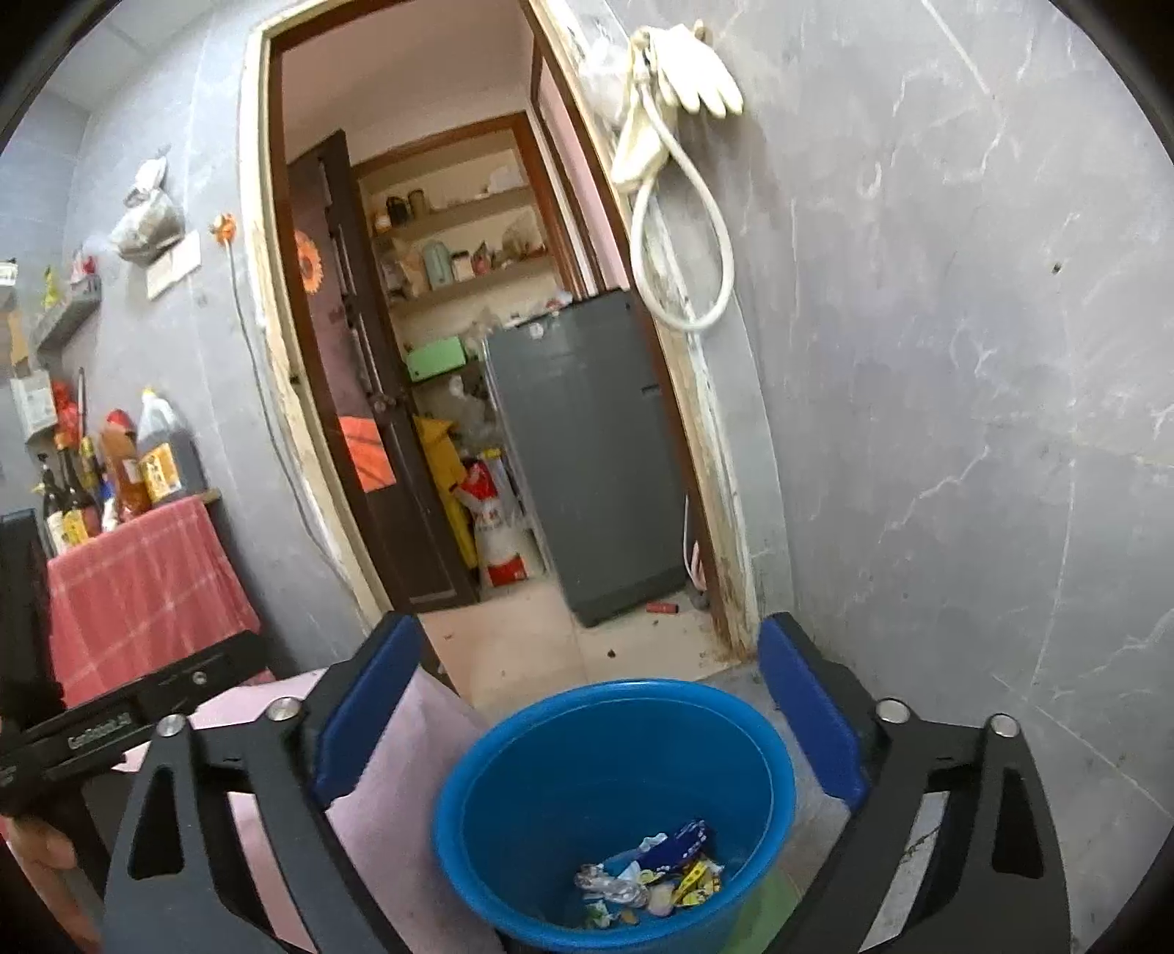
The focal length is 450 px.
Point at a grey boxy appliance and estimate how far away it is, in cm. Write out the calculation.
Position in the image: (588, 456)
Opposite edges: (558, 312), (638, 606)
Size in pixels = √((638 - 558)² + (606 - 312)²) = 305 px
True size ≈ 84.4 cm
Distance = focal length · true size / size in pixels = 450 · 84.4 / 305 = 124.5 cm
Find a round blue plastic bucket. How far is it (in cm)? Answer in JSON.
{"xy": [514, 756], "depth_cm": 36.3}
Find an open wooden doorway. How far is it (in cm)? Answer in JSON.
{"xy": [294, 412], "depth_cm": 70.0}
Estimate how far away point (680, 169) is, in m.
0.66
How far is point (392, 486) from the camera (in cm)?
153.8
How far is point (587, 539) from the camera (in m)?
1.21
